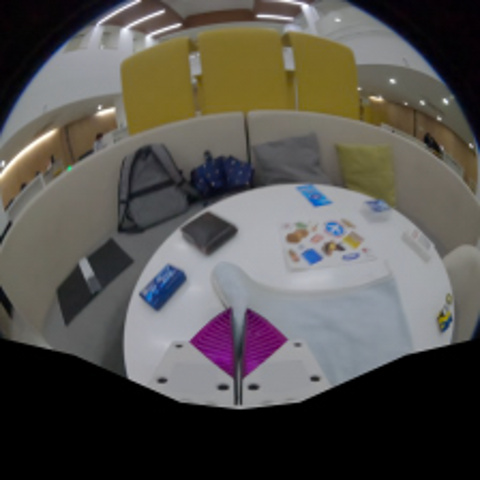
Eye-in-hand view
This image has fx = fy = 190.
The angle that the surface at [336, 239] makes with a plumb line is 90 degrees.
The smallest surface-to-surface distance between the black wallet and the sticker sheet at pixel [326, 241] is 10.0 cm.
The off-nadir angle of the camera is 48 degrees.
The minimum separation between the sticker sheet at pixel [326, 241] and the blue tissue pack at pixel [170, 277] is 20.2 cm.
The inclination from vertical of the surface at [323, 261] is 90 degrees.
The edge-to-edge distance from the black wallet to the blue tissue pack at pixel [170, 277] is 6.8 cm.
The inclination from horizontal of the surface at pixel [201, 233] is 3 degrees.
